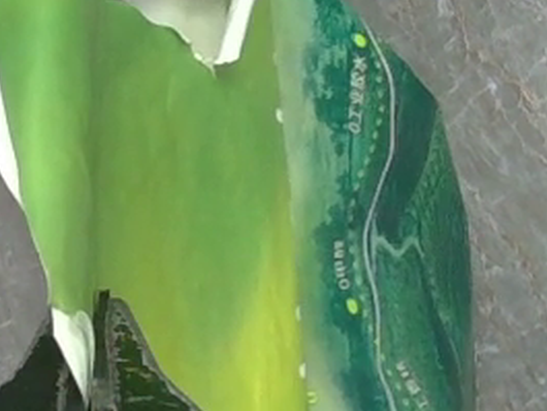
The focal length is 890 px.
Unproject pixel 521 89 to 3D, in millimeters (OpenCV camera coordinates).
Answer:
(99, -48, 395)

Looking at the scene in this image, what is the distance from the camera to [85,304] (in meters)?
0.133

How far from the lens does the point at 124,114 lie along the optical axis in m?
0.165

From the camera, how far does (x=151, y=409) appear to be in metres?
0.097

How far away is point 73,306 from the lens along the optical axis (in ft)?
0.414

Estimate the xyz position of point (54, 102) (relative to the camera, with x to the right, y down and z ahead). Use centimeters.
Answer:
(-3.4, -1.6, 13.6)

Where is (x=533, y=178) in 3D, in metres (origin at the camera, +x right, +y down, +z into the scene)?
(0.103, -0.011, 0.392)

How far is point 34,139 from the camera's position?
13.3cm

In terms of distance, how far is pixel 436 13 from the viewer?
0.409 m

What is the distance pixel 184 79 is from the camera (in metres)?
0.188

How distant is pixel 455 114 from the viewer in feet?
1.322

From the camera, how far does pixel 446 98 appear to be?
0.405m
